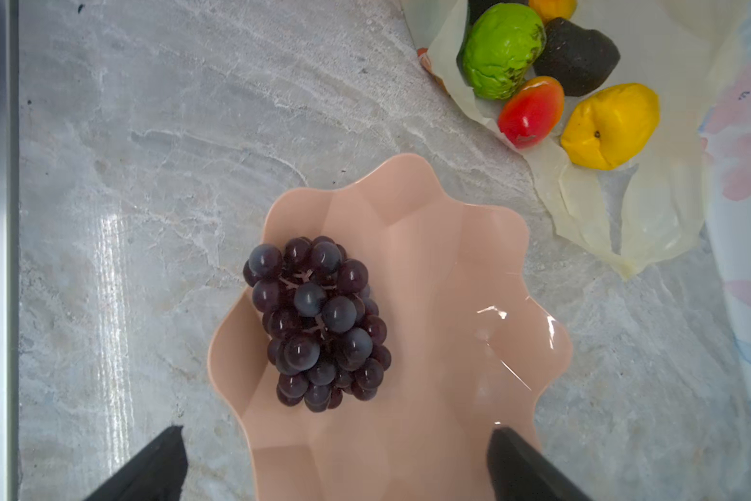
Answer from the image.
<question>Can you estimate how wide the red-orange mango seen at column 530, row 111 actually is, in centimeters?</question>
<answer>Roughly 4.7 cm.</answer>
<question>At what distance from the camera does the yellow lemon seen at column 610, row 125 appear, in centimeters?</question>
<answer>Roughly 31.3 cm.</answer>
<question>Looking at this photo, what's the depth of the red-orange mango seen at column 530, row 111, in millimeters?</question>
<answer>Roughly 302 mm.</answer>
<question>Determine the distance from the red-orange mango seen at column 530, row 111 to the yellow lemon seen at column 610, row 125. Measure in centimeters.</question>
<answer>Roughly 8.5 cm.</answer>
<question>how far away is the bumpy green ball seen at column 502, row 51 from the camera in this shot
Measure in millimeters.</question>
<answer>Roughly 288 mm.</answer>
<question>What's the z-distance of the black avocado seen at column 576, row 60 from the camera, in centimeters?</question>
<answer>Roughly 32.8 cm.</answer>
